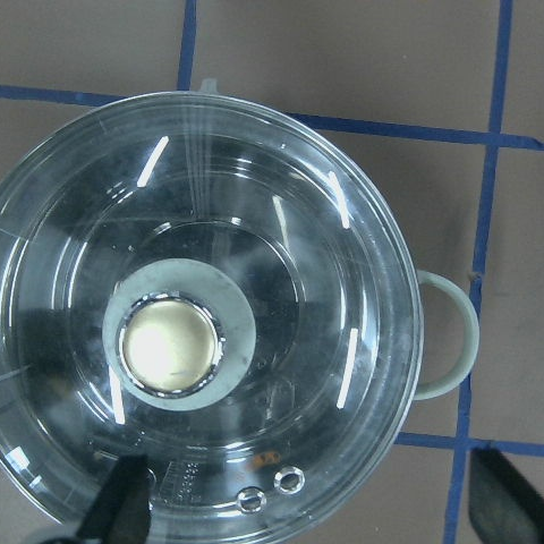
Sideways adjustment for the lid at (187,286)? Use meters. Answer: left by 0.048 meters
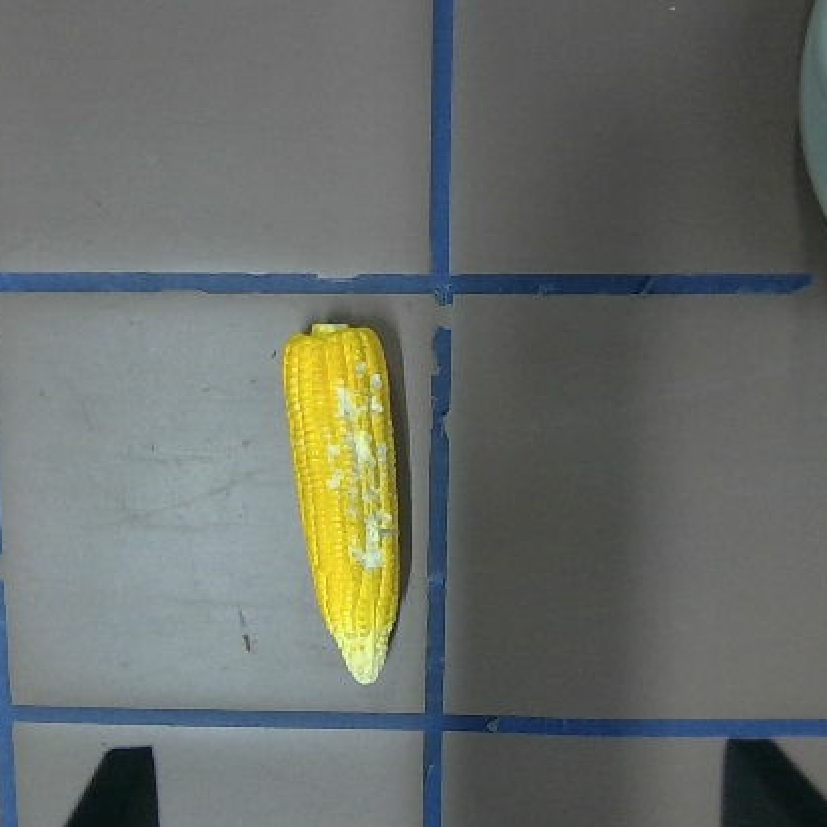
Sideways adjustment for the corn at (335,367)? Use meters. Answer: left by 0.025 meters
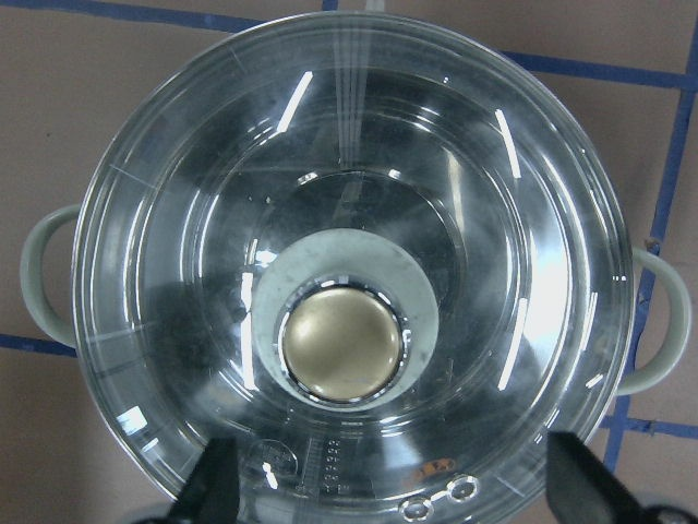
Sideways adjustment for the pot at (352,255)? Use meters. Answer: left by 0.012 meters
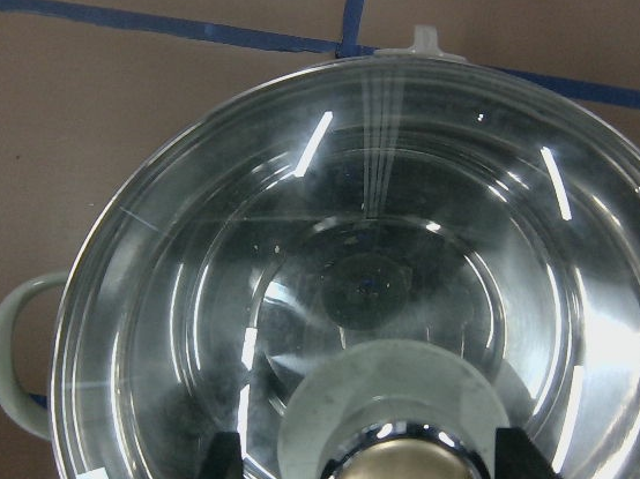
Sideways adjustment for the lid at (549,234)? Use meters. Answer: right by 0.081 meters
